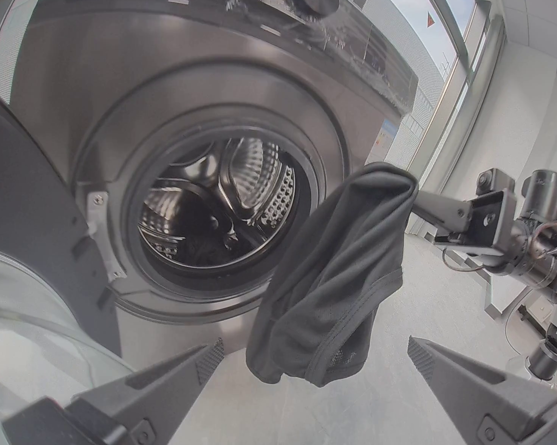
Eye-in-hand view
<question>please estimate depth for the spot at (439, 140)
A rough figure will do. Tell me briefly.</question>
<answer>In this image, the depth of the spot at (439, 140) is roughly 139 centimetres.</answer>
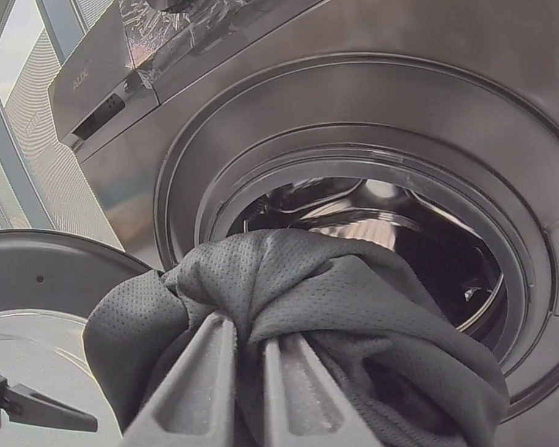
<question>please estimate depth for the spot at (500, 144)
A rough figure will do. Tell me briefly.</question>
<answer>In this image, the depth of the spot at (500, 144) is roughly 18 centimetres.</answer>
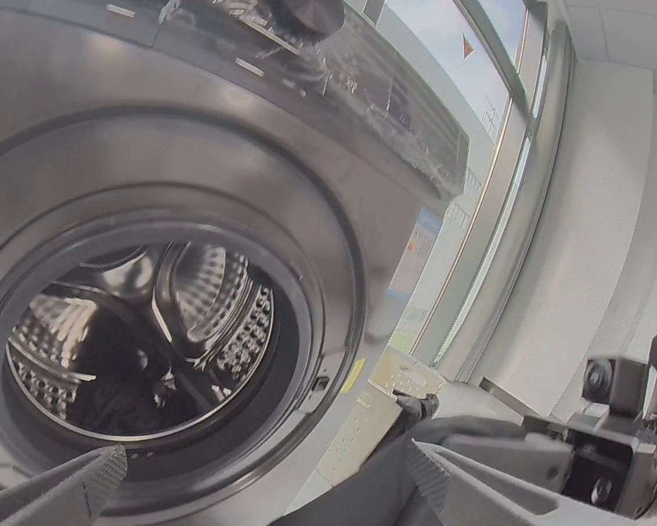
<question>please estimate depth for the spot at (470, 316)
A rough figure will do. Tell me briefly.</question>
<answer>In this image, the depth of the spot at (470, 316) is roughly 196 centimetres.</answer>
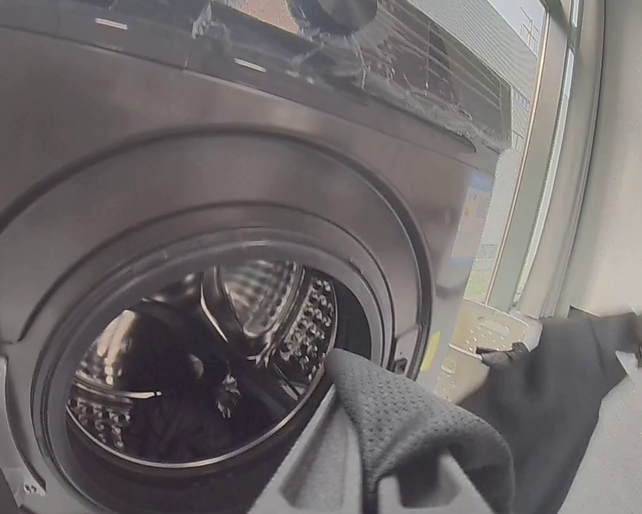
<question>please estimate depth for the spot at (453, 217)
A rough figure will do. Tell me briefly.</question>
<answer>In this image, the depth of the spot at (453, 217) is roughly 35 centimetres.</answer>
